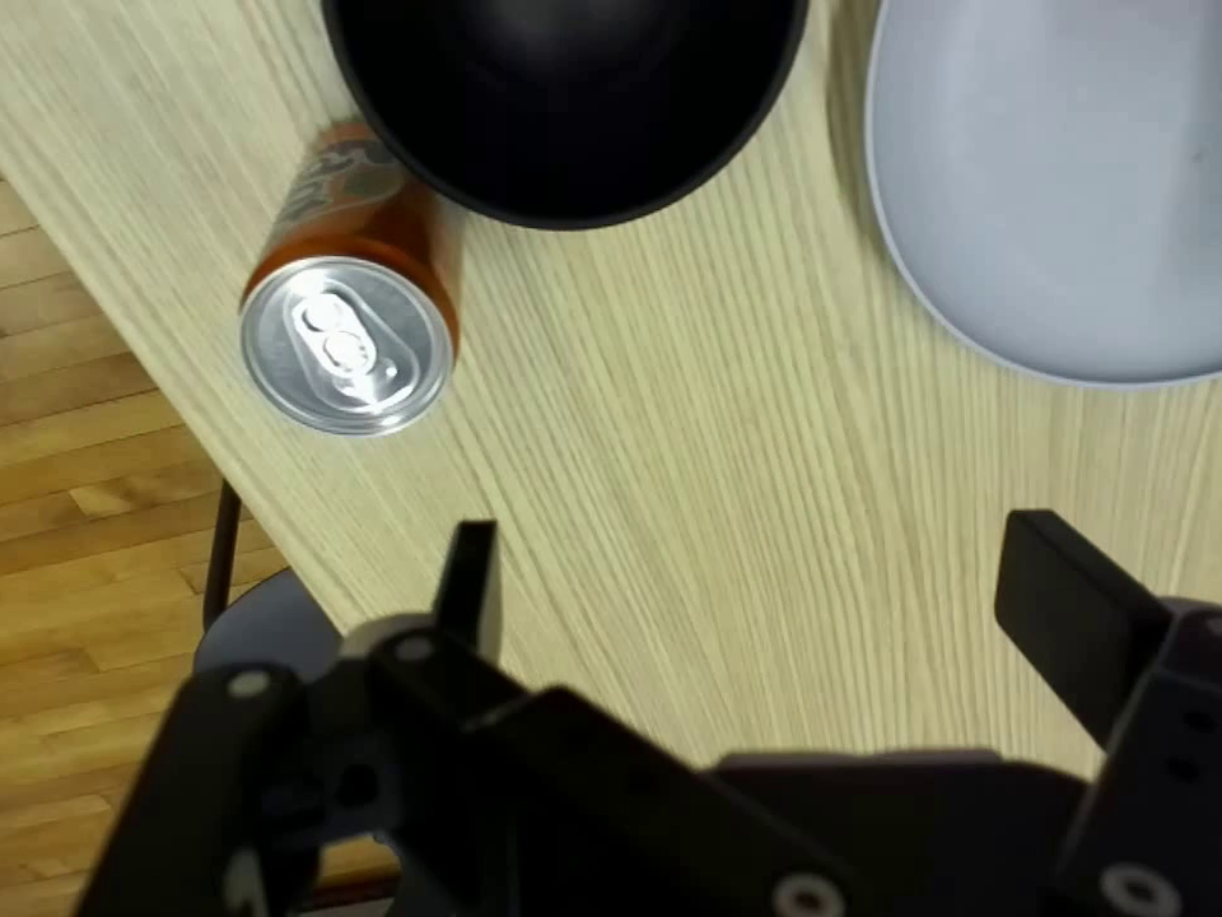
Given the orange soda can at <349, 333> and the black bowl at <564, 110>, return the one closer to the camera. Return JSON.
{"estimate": "orange soda can"}

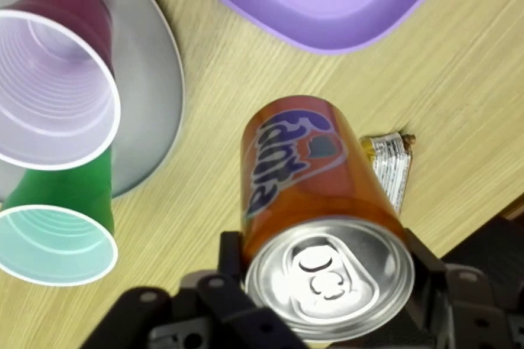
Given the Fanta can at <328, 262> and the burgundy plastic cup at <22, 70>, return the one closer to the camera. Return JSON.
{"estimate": "Fanta can"}

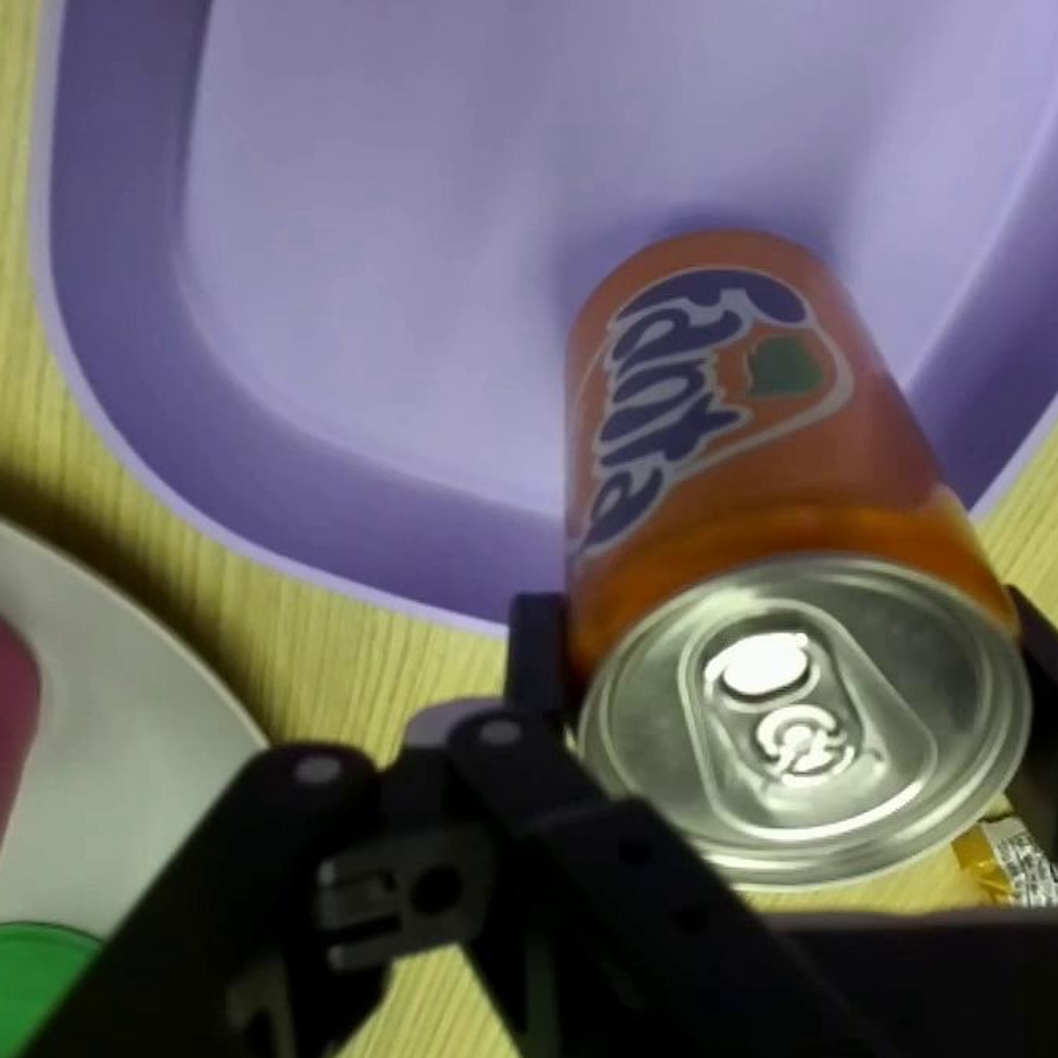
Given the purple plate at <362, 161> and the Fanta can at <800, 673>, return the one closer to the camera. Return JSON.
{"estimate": "Fanta can"}

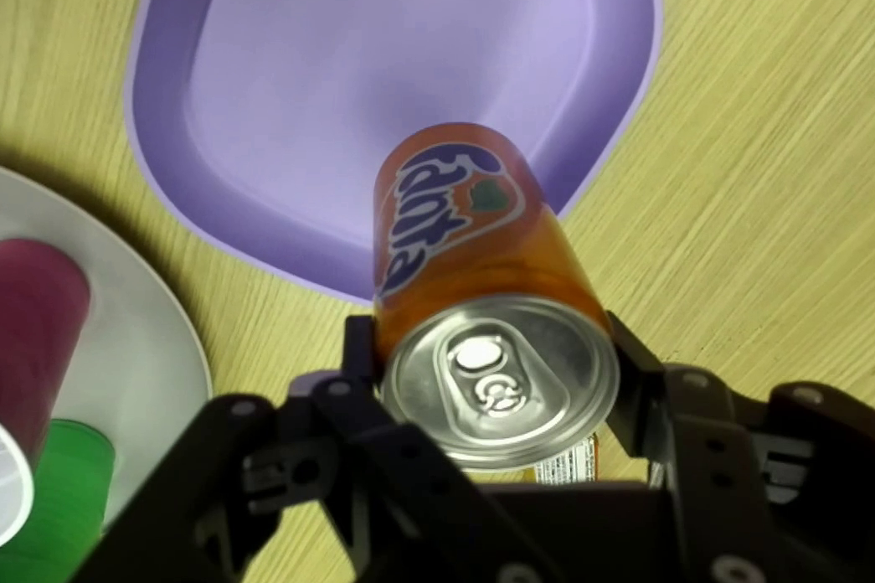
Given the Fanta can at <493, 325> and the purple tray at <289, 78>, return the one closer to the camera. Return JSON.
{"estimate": "Fanta can"}

